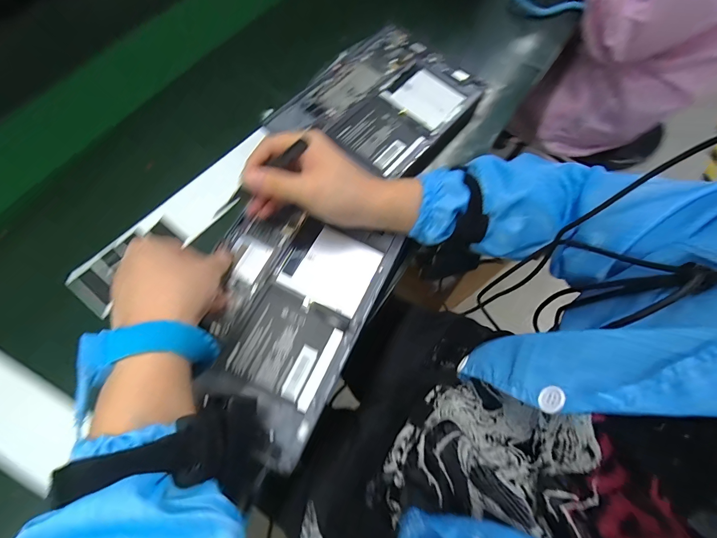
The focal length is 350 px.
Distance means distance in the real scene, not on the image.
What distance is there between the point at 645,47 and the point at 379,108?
49.9 centimetres

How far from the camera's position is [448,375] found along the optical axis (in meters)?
0.46

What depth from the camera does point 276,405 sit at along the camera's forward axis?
0.30m

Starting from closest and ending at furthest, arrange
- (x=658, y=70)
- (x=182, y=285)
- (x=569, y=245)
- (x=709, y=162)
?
(x=182, y=285)
(x=569, y=245)
(x=658, y=70)
(x=709, y=162)

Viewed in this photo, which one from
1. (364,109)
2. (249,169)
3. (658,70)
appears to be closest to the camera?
(249,169)

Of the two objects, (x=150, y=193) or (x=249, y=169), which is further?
(x=150, y=193)

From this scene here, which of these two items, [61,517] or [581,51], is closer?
[61,517]

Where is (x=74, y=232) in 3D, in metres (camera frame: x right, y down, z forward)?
(-0.438, -0.057, 0.535)

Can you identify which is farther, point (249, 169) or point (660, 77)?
point (660, 77)

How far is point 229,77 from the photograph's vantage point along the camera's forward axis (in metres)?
0.47

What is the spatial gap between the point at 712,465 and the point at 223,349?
0.33 meters

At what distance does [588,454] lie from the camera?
0.22 meters

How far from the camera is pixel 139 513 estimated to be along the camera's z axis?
0.15 meters

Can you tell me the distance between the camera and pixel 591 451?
0.21 meters

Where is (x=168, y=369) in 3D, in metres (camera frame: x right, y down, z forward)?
(-0.110, 0.058, 0.200)

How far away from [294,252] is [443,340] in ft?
0.88

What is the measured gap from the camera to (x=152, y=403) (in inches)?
7.36

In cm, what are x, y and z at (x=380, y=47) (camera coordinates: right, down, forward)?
(3.0, -30.3, 47.5)

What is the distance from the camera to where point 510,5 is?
59.5cm

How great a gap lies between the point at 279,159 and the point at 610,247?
299 millimetres

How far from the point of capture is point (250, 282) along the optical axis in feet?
1.11

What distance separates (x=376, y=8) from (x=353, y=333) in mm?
574

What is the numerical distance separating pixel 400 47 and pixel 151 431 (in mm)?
521
